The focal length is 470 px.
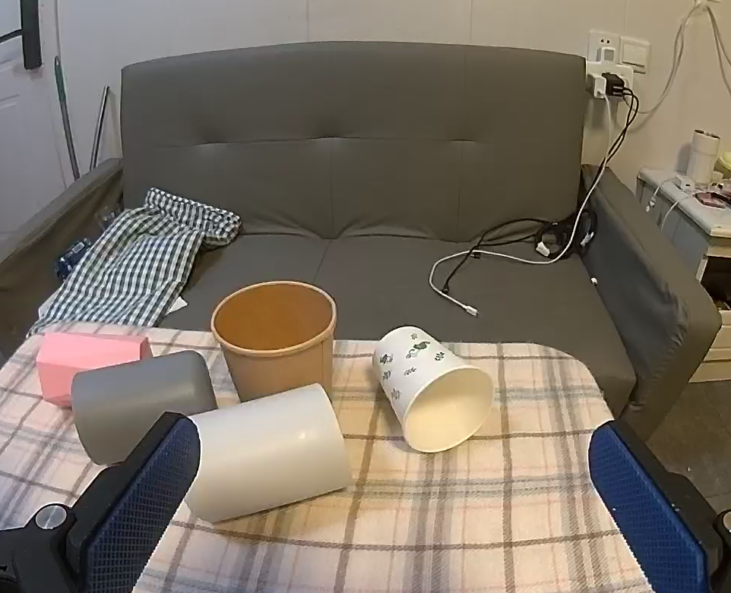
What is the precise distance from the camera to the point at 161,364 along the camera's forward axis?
31.0 centimetres

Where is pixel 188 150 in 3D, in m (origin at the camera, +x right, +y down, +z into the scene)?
(-0.447, -0.359, 1.072)

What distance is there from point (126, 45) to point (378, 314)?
1.035 m

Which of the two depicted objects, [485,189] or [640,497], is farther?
[485,189]

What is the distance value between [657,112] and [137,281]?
132.9 centimetres

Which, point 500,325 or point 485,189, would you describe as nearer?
point 500,325

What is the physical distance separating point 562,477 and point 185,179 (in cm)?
108.7

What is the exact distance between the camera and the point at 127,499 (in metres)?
0.074

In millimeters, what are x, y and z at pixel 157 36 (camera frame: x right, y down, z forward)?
(-576, -694, 1038)

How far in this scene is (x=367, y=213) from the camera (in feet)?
3.541

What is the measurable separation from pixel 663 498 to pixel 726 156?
4.613 feet

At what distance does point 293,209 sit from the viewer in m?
1.097

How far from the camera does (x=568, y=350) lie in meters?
0.736

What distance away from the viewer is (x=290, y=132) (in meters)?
1.034

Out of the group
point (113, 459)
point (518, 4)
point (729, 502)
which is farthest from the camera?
point (518, 4)

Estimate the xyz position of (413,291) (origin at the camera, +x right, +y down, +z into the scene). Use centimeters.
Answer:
(9.2, -0.9, 89.3)

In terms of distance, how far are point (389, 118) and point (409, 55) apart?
151mm

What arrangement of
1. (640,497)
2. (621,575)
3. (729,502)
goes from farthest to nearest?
(729,502) > (621,575) > (640,497)

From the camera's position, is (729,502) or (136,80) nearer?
(729,502)

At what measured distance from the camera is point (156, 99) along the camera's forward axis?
3.397 feet

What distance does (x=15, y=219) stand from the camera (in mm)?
1400

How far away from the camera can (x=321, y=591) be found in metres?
0.237

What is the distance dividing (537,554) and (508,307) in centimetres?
63.0
